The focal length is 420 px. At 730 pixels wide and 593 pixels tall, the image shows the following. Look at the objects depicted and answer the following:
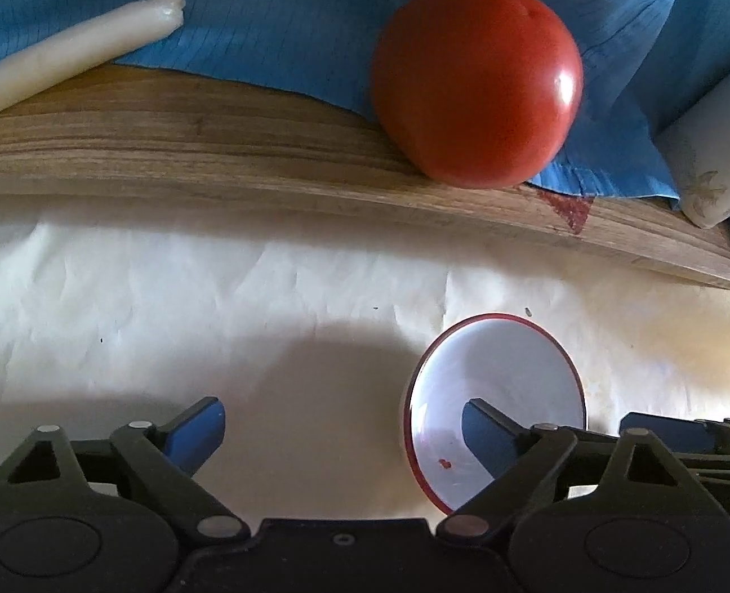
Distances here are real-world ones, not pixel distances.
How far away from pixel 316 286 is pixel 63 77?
0.14 metres

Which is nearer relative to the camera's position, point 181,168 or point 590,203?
point 181,168

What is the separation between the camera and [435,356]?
158 mm

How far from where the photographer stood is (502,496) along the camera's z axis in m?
0.07

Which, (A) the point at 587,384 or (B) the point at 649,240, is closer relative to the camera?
(B) the point at 649,240

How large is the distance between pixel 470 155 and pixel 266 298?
103mm

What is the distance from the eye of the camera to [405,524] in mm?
61

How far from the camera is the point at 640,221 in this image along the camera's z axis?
0.17m

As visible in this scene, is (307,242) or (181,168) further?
(307,242)

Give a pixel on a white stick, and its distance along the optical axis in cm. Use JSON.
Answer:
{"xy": [29, 68], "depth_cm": 9.8}

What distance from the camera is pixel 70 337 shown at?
0.15m

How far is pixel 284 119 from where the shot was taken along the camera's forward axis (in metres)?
0.14

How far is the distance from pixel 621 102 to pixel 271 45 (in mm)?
173

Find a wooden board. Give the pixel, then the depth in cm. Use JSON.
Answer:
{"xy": [227, 153], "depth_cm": 12.8}

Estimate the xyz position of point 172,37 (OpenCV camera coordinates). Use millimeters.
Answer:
(-74, -102, 129)

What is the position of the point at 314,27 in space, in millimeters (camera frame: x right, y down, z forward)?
(-18, -102, 134)

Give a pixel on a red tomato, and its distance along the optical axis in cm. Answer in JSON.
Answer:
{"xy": [477, 84], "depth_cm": 10.2}

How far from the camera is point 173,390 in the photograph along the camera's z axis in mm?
156

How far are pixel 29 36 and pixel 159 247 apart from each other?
0.11 meters

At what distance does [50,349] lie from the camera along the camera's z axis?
144mm
